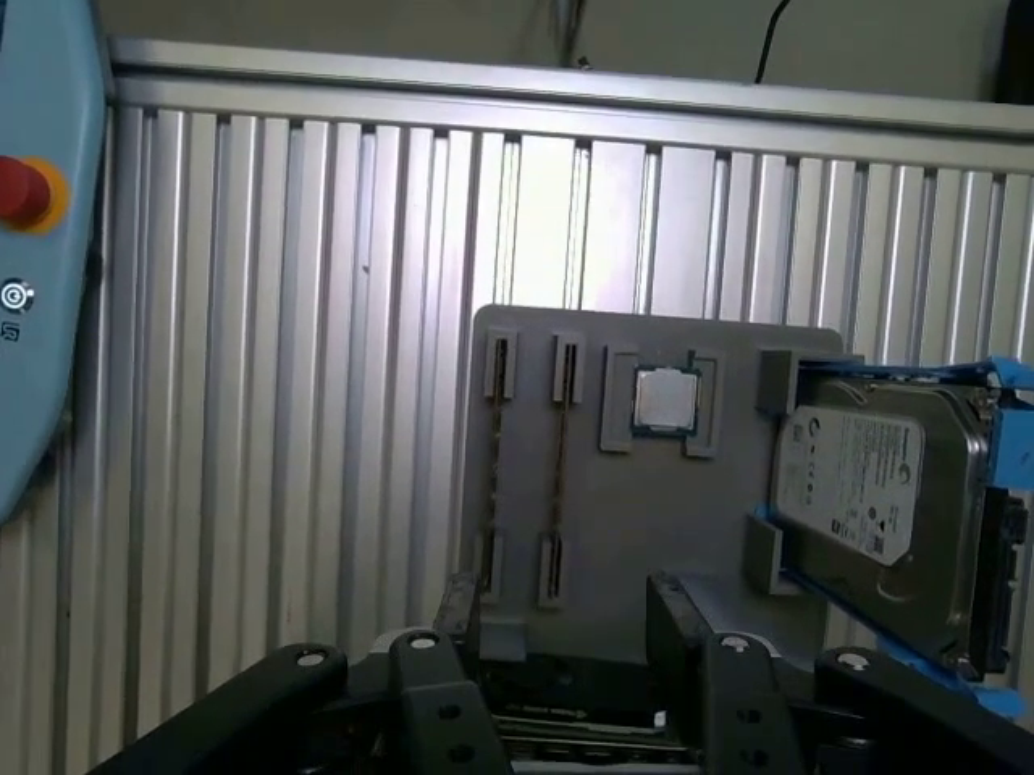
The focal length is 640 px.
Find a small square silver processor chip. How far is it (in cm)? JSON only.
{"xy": [666, 391], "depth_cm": 34.1}
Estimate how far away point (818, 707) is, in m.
0.102
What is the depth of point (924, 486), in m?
0.233
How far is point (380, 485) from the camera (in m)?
0.359
